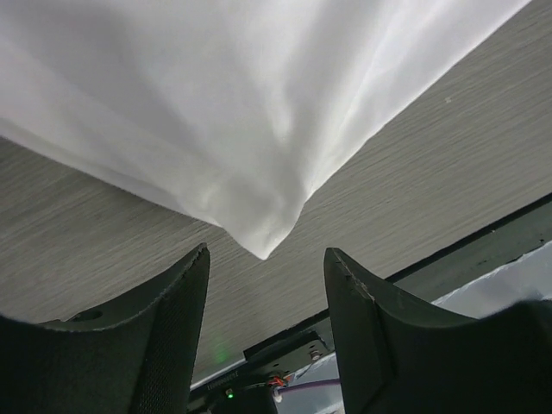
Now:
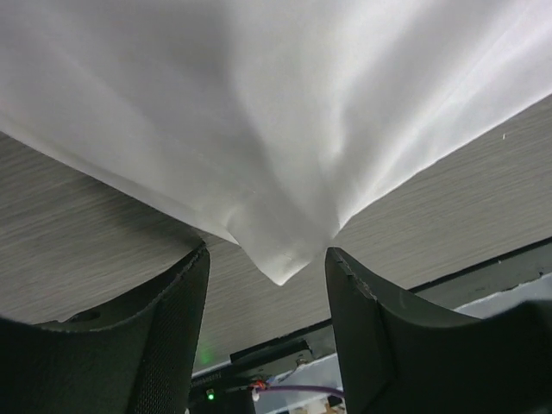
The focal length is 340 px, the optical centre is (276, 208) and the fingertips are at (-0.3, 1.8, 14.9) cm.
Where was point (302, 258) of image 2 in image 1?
[279, 230]
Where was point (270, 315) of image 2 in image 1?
[272, 303]
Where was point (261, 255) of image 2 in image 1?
[241, 232]
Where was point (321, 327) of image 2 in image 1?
[327, 315]
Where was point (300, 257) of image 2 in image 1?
[277, 230]
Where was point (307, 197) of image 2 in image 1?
[271, 172]
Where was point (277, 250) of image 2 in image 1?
[255, 225]
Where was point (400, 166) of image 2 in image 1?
[350, 134]
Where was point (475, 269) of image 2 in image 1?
[470, 241]
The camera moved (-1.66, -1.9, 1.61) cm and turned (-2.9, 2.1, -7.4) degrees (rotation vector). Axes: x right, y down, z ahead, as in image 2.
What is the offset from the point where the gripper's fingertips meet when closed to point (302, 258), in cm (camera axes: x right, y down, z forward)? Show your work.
Same point in image 1: (279, 230)
Lens distortion: small
With the camera's turn undone = (279, 230) rotated by (2.9, -2.1, 7.4) degrees = (265, 212)
Shift in y = 212 − 258 = -46 px
Pixels from centre = 212 − 208 = 4 px
Depth = (focal length × move down − pixels from centre × move ahead) / shift = (340 × (-1.9) − 4 × 1.61) / (-46) = (-646 − 6.44) / (-46) = -652.44 / (-46) = 14.2 cm
Right of the camera = (x − centre x) × depth / focal length = (302 − 276) × 14.2 / 340 = 1.1 cm
Down from the camera = (y − centre y) × depth / focal length = (258 − 208) × 14.2 / 340 = 2.1 cm
From the fingertips = (right, down, depth) − fingertips = (1.1, 2.1, 14.2) − (-0.3, 1.8, 14.9) = (1.4, 0.3, -0.7) cm
If I closed now, would that point be between the fingertips? yes
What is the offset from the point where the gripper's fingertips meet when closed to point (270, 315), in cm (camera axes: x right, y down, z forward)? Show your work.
Same point in image 1: (272, 303)
Lens distortion: small
With the camera's turn undone = (272, 303) rotated by (2.9, -2.1, 7.4) degrees = (249, 283)
Shift in y = 283 − 315 = -32 px
Pixels from centre = 283 − 208 = 75 px
Depth = (focal length × move down − pixels from centre × move ahead) / shift = (340 × (-1.9) − 75 × 1.61) / (-32) = (-646 − 120.75) / (-32) = -766.75 / (-32) = 24.0 cm
Right of the camera = (x − centre x) × depth / focal length = (270 − 276) × 24.0 / 340 = -0.4 cm
Down from the camera = (y − centre y) × depth / focal length = (315 − 208) × 24.0 / 340 = 7.6 cm
From the fingertips = (right, down, depth) − fingertips = (-0.4, 7.6, 24.0) − (-0.3, 1.8, 14.9) = (-0.1, 5.8, 9.1) cm
If I closed now, would that point be between the fingertips? no
